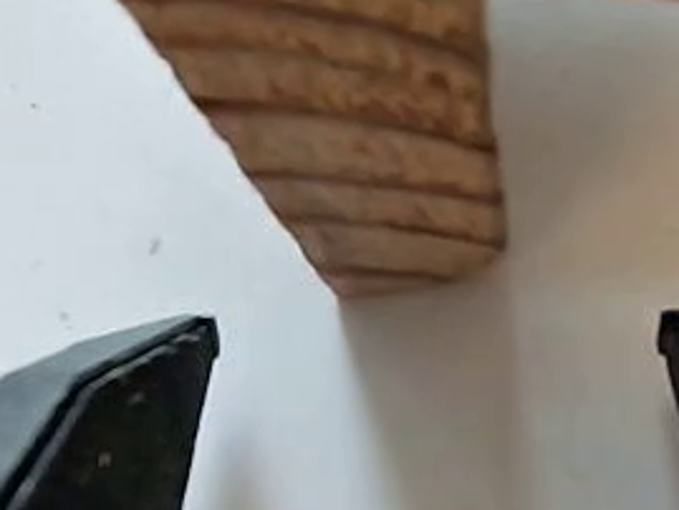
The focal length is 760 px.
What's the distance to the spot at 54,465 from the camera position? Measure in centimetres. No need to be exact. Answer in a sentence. Measured from the camera, the spot at 54,465 is 7 cm away.
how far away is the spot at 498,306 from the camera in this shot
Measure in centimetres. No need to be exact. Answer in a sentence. The camera is separated from the spot at 498,306 by 11 cm.
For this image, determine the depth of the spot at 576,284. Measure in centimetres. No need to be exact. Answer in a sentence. Relative to the camera, the spot at 576,284 sits at a depth of 11 cm.
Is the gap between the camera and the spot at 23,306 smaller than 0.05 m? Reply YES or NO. NO.
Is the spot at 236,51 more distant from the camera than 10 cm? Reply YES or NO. NO.
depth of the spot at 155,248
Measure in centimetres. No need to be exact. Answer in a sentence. The spot at 155,248 sits 12 cm from the camera.
